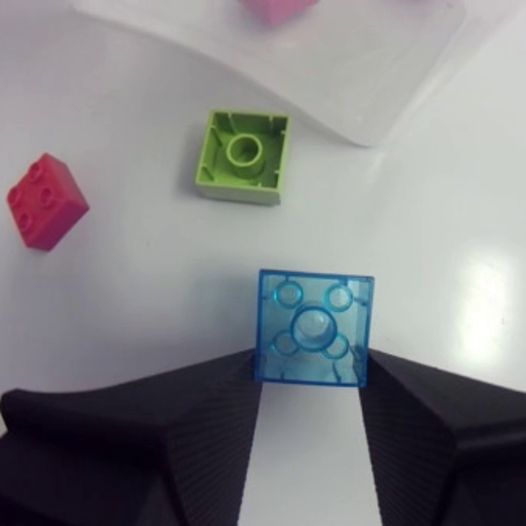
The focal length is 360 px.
Could you tell me whether the blue brick would fit into a gap 2 cm wide?
A: Yes
B: No
Answer: B
